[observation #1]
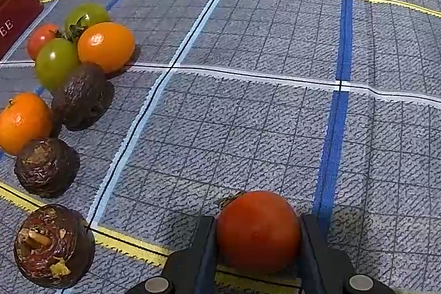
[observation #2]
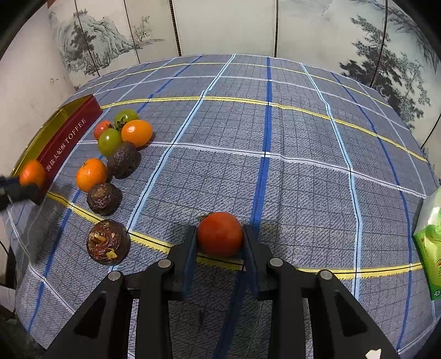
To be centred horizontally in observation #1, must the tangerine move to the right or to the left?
Right.
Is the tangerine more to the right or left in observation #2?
Left.
